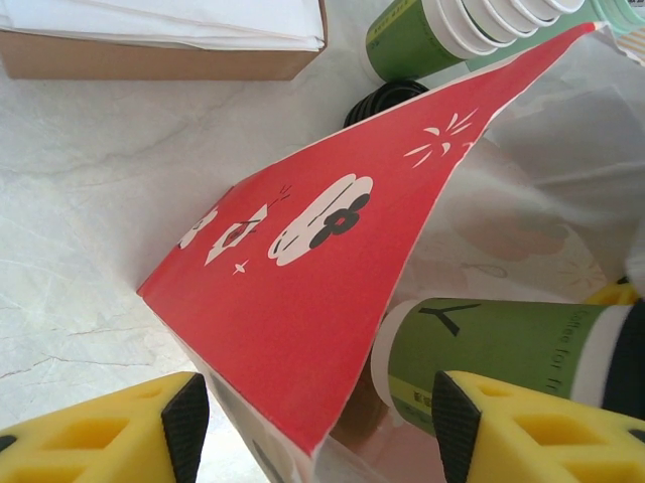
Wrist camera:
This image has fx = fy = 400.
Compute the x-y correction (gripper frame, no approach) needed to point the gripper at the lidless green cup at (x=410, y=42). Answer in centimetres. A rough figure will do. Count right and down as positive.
[8, -8]
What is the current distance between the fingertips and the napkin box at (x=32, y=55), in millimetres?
253
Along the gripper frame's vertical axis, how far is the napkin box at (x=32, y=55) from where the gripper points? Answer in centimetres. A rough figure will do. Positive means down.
-7
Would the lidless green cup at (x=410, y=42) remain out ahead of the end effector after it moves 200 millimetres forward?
yes
